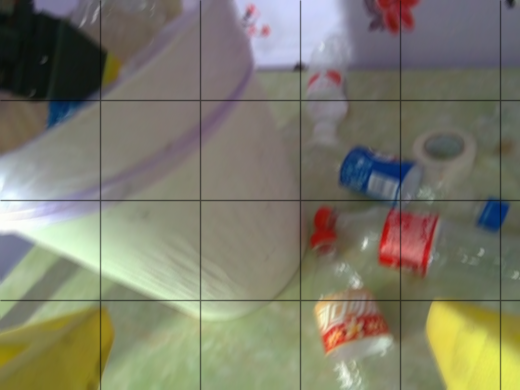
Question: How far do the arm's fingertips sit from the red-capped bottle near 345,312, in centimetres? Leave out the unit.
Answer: 21.4

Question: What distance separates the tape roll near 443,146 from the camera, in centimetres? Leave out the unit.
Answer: 37.8

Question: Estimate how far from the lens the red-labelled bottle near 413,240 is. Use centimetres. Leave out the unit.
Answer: 29.8

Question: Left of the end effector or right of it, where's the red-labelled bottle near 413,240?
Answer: right

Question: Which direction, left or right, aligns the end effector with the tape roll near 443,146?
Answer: right

